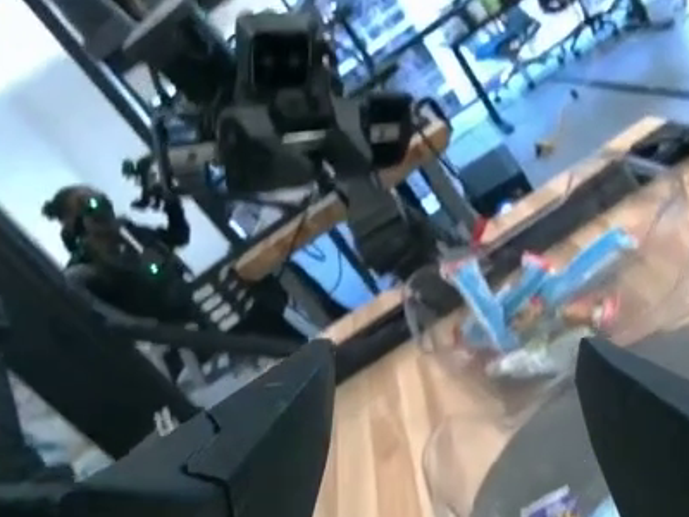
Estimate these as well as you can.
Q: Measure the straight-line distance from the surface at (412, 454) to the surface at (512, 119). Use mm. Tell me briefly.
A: Between the surface at (412, 454) and the surface at (512, 119), the distance is 4197 millimetres.
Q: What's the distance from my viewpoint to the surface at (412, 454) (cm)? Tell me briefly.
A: The surface at (412, 454) appears at a camera distance of 52.8 centimetres.
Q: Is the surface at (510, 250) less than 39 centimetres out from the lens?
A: no
